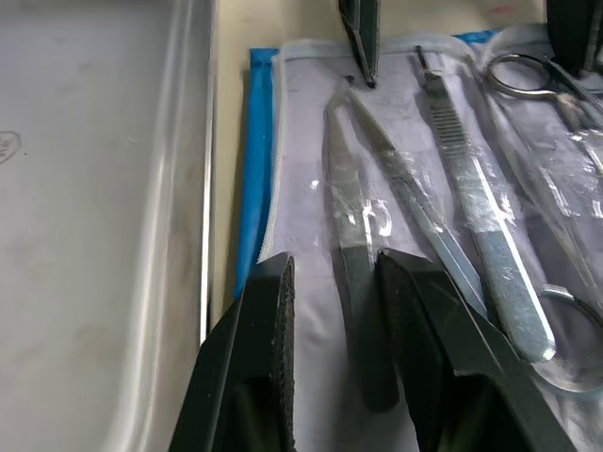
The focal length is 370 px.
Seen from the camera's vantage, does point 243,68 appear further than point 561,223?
Yes

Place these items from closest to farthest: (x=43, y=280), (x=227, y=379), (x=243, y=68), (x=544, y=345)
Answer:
(x=227, y=379) < (x=544, y=345) < (x=43, y=280) < (x=243, y=68)

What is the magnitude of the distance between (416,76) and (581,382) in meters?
0.115

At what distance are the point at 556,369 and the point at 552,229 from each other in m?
0.039

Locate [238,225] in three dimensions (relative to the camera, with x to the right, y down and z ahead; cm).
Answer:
(-2.0, 0.0, 11.3)

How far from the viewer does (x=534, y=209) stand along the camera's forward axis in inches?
4.30

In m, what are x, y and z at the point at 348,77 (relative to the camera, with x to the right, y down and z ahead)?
(0.018, -0.060, 0.147)

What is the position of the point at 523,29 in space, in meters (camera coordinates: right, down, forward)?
(0.089, -0.081, 0.148)

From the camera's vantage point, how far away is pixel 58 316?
0.106 meters

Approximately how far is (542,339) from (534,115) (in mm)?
80

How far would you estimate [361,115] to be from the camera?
13.6 cm

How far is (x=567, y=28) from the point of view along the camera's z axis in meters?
0.131

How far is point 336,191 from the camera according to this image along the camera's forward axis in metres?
0.118

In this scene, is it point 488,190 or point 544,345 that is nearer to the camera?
point 544,345

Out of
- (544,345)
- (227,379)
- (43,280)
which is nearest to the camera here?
(227,379)

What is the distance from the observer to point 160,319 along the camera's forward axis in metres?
0.106

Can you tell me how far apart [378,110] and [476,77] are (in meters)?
0.041

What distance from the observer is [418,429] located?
7.2cm

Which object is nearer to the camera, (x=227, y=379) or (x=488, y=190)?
(x=227, y=379)

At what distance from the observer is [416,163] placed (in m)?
0.122

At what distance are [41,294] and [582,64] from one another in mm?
199

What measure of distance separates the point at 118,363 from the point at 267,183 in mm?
67

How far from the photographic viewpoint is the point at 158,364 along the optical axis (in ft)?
0.327
